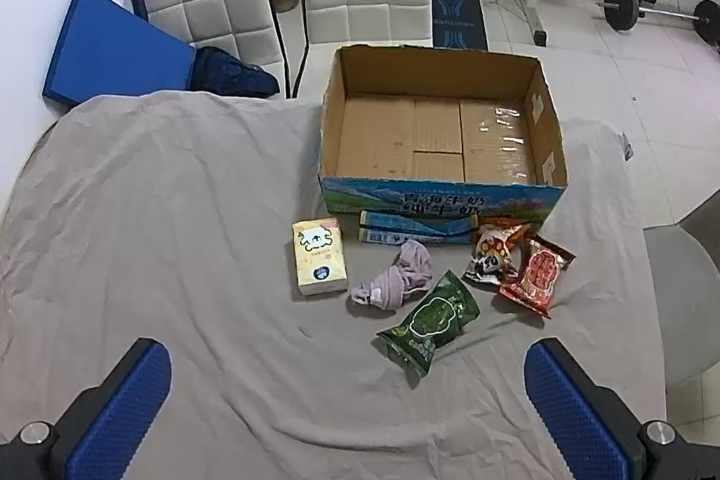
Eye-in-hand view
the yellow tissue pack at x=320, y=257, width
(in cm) About 6.0 centimeters.
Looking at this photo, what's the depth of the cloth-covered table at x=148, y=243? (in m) Approximately 0.574 meters.
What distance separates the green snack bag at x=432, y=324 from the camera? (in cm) Around 48.5 centimeters.
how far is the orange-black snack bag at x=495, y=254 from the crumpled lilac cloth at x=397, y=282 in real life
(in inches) approx 5.2 inches
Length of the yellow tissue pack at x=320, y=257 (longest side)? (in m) My estimate is 0.094 meters.
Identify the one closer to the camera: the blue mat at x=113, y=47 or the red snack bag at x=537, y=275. The red snack bag.
